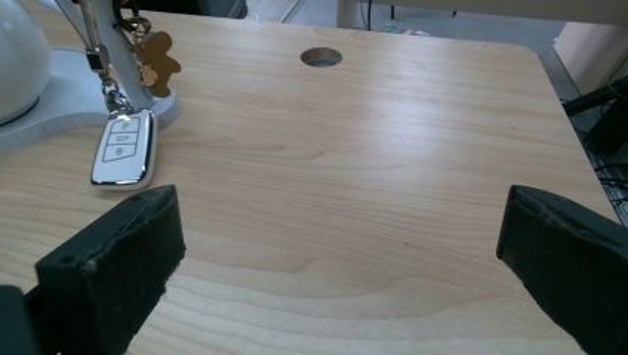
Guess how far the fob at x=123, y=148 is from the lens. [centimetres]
Depth: 23.7 cm.
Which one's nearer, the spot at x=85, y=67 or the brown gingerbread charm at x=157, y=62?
the brown gingerbread charm at x=157, y=62
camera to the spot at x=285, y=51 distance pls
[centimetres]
39.2 cm from the camera.
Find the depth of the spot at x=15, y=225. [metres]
Close to 0.220 m.
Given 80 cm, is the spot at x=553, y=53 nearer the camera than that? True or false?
false
